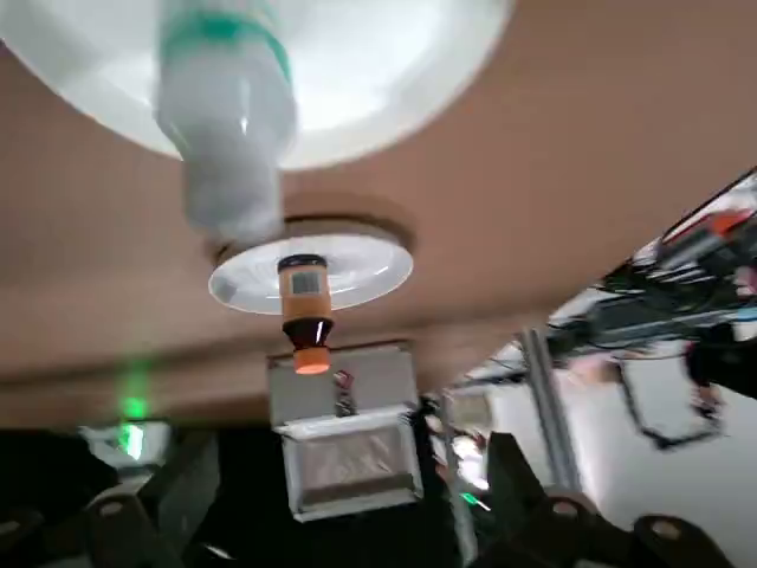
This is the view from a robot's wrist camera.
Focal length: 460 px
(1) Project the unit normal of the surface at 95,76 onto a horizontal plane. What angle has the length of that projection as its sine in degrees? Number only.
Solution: 25
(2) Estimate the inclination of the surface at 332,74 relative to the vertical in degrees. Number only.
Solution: 82
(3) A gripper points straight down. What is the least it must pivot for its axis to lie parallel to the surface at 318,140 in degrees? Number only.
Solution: 63
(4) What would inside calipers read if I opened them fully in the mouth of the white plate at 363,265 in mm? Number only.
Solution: 174
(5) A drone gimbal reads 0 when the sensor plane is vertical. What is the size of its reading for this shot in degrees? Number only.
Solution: 20
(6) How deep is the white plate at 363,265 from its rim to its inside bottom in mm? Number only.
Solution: 15
